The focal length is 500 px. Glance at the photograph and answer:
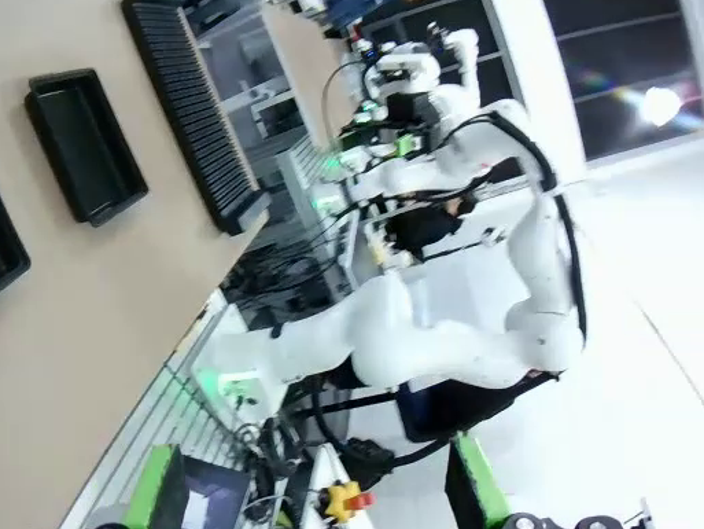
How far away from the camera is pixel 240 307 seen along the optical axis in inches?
86.45

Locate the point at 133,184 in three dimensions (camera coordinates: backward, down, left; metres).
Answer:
(-0.609, -0.109, 0.287)

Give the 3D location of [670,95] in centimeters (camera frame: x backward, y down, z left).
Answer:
(-428.0, -182.0, -337.6)

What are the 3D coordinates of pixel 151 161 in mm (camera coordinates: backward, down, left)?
(-696, -159, 299)

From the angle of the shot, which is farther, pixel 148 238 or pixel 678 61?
pixel 678 61

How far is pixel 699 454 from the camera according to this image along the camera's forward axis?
1995mm

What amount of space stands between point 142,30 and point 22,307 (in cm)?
53.0

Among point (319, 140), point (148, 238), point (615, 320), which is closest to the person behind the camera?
point (148, 238)

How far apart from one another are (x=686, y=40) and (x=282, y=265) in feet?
16.087

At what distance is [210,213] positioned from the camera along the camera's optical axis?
0.836m

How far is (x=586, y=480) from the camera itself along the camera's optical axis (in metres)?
2.240

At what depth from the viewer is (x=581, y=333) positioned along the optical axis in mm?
879

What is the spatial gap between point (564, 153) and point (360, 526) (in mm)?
4480

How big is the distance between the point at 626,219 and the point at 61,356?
4434 millimetres

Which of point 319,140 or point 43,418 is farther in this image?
point 319,140

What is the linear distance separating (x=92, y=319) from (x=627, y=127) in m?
5.370

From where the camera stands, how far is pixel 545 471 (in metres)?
2.404

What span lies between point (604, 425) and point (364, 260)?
1.661m

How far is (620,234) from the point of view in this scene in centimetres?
377.8

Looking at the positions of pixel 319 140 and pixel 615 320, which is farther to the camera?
pixel 615 320

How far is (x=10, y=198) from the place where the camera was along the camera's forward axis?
41.6cm

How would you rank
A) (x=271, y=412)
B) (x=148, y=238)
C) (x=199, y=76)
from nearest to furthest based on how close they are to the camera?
(x=148, y=238), (x=199, y=76), (x=271, y=412)

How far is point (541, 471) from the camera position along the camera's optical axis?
7.928 ft
